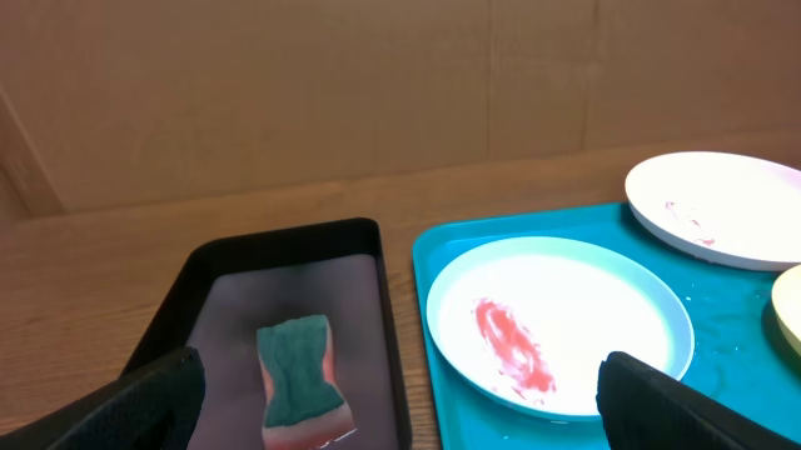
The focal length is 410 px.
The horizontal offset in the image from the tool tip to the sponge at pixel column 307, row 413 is 5.6 cm left.
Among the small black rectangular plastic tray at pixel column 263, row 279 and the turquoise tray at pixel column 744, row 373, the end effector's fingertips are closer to the turquoise tray.
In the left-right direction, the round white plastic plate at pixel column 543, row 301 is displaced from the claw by 11.7 cm right.
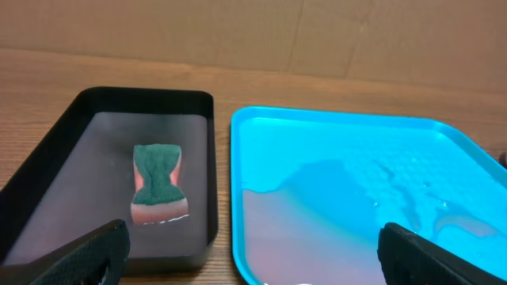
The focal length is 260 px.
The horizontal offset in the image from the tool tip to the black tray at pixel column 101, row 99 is 22.6 cm left.
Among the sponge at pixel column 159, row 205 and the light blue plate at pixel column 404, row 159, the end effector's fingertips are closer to the sponge.
